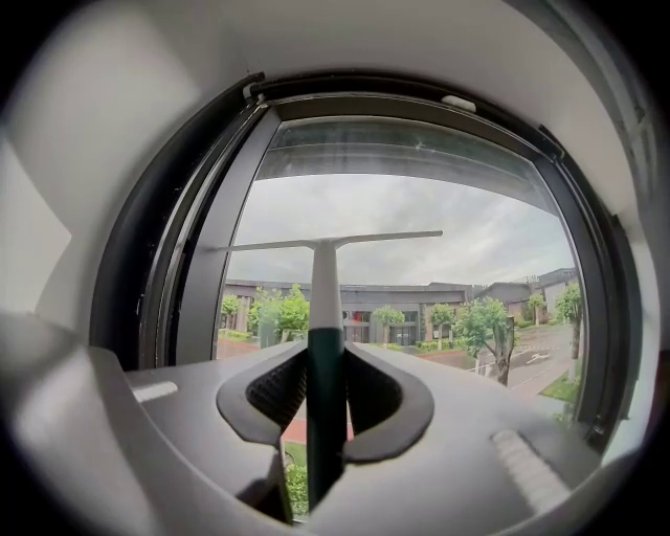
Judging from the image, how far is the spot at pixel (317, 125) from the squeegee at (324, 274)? 362 mm
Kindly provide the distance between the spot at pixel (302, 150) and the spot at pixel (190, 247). 267 mm
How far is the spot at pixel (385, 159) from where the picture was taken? 259 mm
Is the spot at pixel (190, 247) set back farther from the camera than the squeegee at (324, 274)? yep
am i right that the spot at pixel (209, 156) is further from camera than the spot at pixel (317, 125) nope
